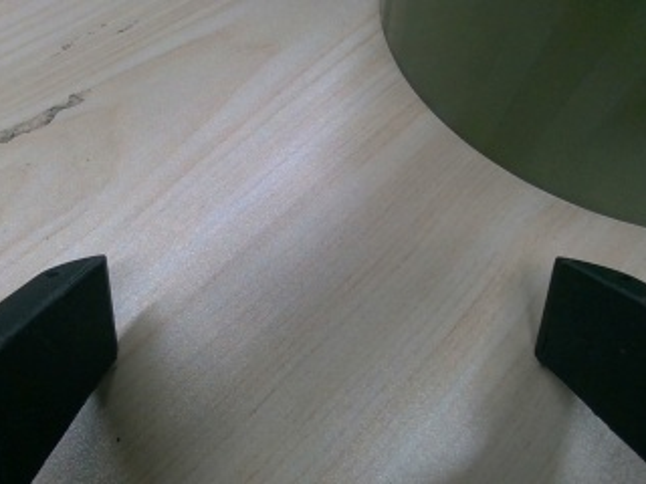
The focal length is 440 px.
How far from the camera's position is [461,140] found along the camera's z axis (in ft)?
0.415

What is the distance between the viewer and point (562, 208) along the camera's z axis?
119mm

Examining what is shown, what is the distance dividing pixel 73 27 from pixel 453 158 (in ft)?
0.421

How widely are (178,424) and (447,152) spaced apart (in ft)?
0.316

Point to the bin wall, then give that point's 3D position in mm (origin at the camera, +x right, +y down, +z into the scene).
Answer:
(566,91), at (52, -32, 98)

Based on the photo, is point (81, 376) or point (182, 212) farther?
point (182, 212)

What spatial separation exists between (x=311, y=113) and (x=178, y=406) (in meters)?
0.085

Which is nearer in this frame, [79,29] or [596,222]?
[596,222]

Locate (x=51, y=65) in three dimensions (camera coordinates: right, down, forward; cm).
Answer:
(-8.5, -5.5, 12.9)

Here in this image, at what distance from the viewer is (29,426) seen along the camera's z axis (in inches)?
2.24

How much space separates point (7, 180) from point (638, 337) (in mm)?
141

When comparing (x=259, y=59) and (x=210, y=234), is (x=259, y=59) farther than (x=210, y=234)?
Yes

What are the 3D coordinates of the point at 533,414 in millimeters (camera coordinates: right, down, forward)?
(44, 36, 95)

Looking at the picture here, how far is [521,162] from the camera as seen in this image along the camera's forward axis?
118 mm

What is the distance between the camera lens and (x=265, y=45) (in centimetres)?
13.9

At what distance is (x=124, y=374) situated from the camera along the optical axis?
0.091m

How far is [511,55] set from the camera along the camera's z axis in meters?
0.100

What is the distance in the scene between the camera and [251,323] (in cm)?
9.8
